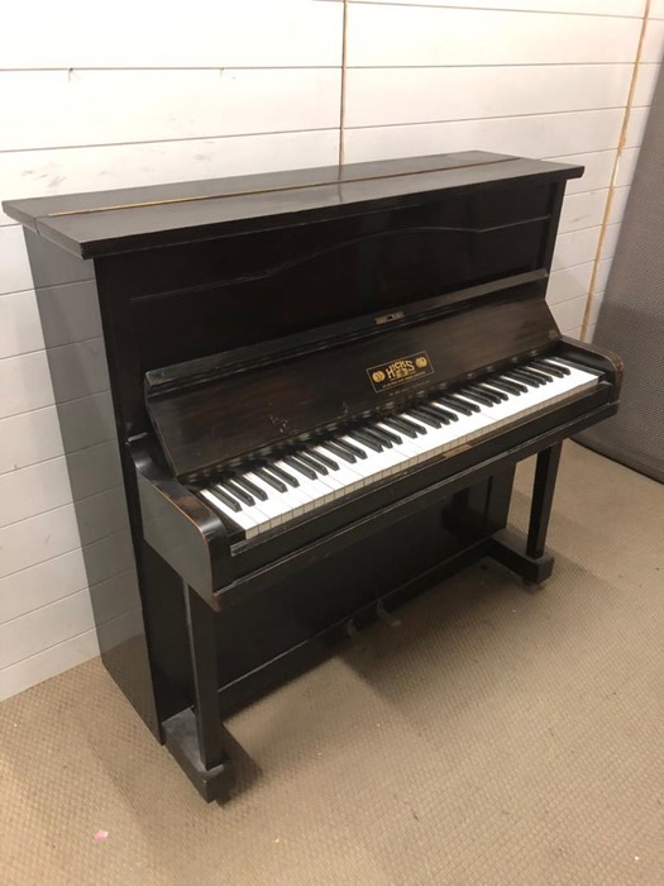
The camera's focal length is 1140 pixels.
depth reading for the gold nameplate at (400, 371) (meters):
2.70
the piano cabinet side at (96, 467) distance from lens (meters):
2.67
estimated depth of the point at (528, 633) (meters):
3.24
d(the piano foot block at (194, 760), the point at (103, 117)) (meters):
1.51
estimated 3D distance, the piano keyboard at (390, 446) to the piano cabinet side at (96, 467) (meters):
0.70
